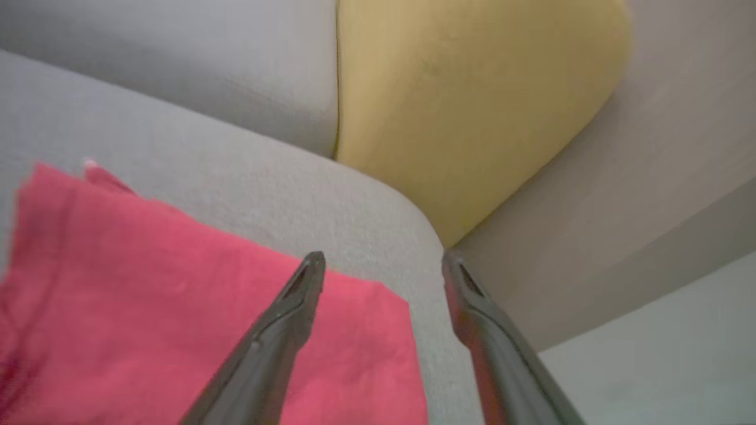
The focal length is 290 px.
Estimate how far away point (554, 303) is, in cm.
47.5
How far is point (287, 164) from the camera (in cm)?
28.4
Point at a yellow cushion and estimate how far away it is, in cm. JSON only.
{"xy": [461, 107], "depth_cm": 38.6}
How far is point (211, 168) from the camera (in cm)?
22.4
